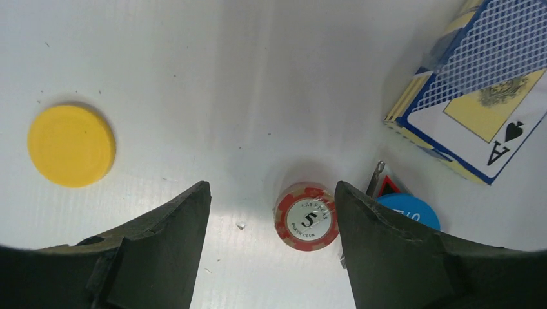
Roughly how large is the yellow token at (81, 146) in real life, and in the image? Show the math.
Actual size ≈ 5.2 cm
Endpoints: (28, 146), (115, 146)
Size in pixels = 115 − 28 = 87 px
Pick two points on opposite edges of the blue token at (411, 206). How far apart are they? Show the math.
Actual size ≈ 3.4 cm
Endpoints: (386, 195), (438, 219)
Size in pixels = √((438 − 386)² + (219 − 195)²) = 57 px
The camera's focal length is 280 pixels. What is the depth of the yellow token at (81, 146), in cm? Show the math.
Depth = focal length × actual size / size in pixels = 280 × 5.2 / 87 = 16.7 cm
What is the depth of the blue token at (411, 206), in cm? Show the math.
Depth = focal length × actual size / size in pixels = 280 × 3.4 / 57 = 16.7 cm
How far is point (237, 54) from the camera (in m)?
0.16
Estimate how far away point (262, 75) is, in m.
0.16
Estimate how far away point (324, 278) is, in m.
0.18
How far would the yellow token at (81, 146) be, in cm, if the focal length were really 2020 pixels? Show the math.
Depth = focal length × actual size / size in pixels = 2020 × 5.2 / 87 = 120.7 cm
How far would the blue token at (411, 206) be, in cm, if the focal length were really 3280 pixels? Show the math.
Depth = focal length × actual size / size in pixels = 3280 × 3.4 / 57 = 195.6 cm
